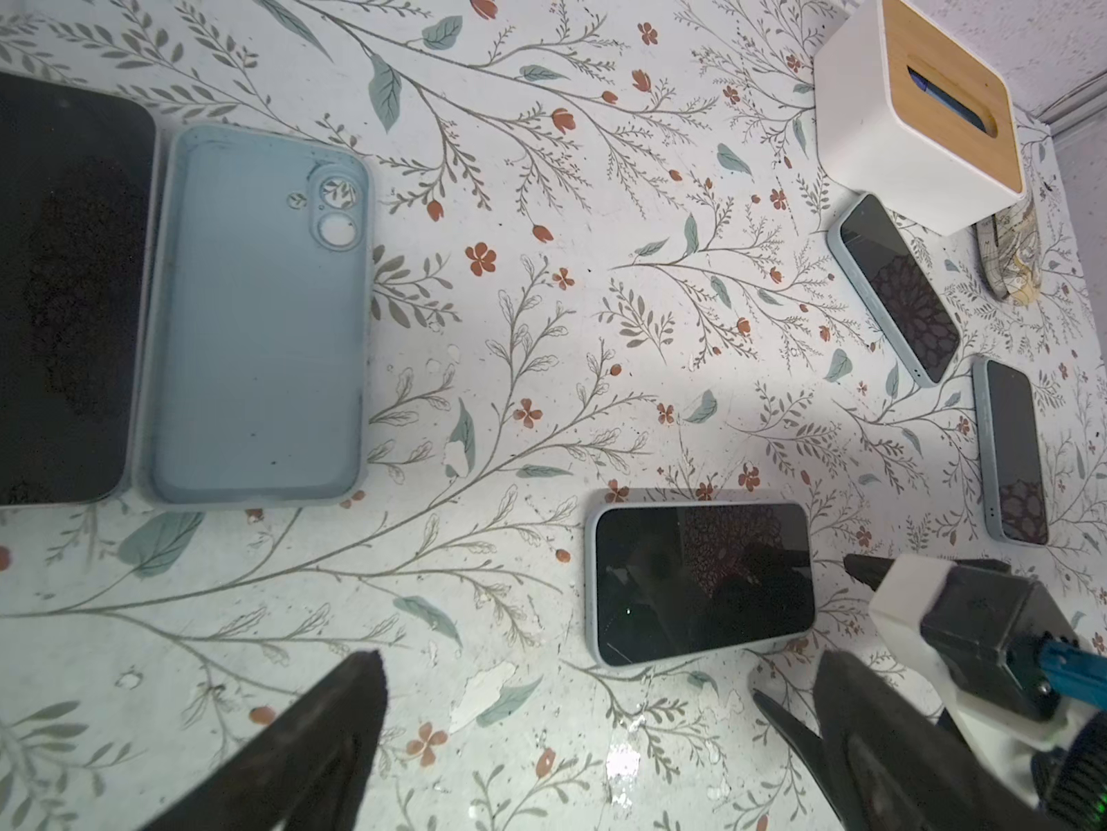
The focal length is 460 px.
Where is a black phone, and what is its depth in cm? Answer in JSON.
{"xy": [1002, 388], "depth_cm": 40.7}
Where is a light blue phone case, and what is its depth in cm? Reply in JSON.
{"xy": [254, 373], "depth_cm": 19.1}
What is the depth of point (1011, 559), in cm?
38.4
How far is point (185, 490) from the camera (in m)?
0.176
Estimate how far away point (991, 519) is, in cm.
37.1
